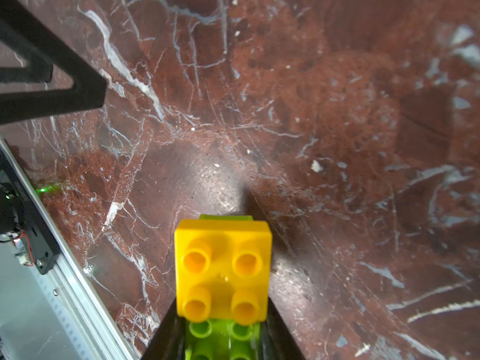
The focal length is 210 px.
A graduated filter darkens the photo progressively toward its top edge. Which of the yellow toy block at (222, 248) or the green toy block at (222, 343) gets darkened more?

the yellow toy block

Sweeping a ruler's edge top-to-bottom across the picture, which object does it meet first, the yellow toy block at (222, 248) or the green toy block at (222, 343)?

the yellow toy block

